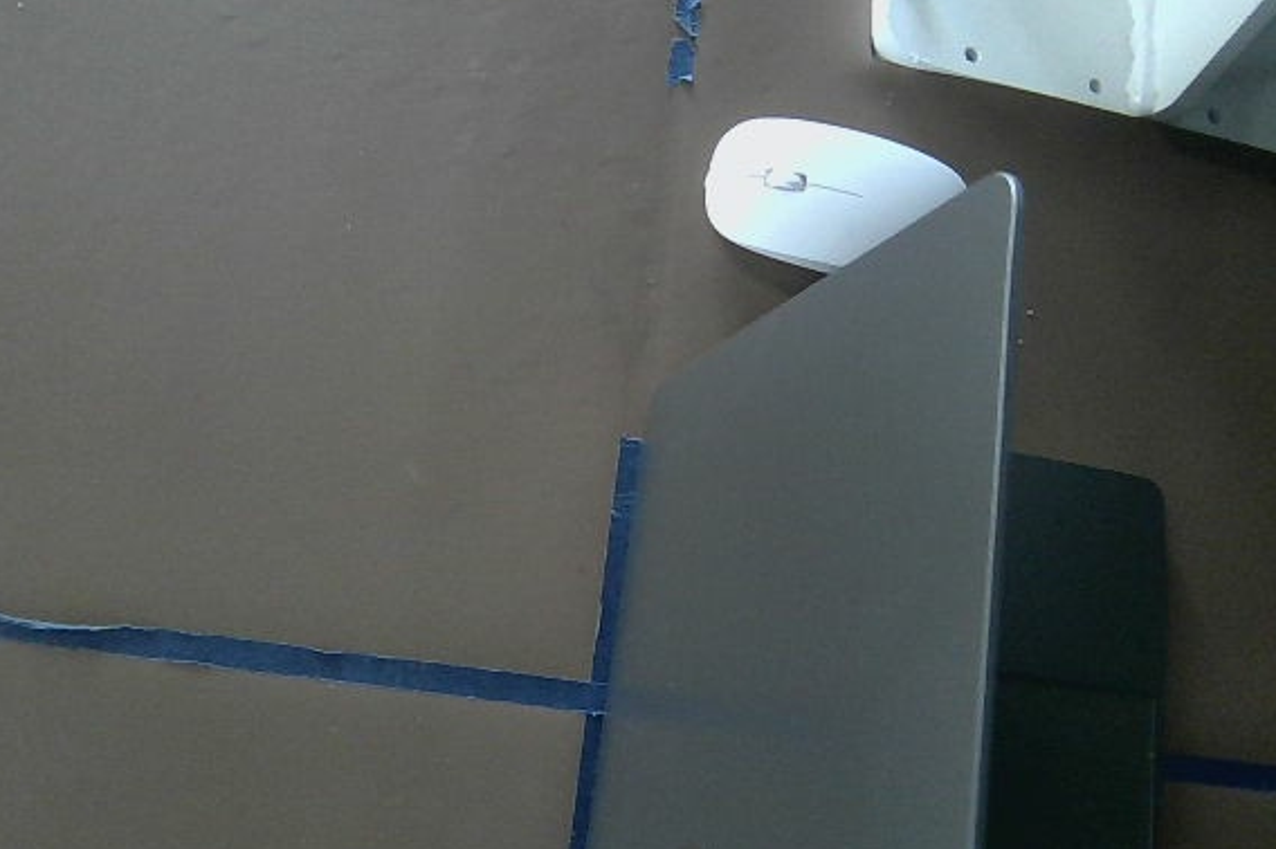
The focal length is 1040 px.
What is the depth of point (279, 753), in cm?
33.4
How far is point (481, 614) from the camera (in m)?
0.36
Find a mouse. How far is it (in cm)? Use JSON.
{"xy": [805, 194], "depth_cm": 39.1}
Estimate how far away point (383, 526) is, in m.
0.35
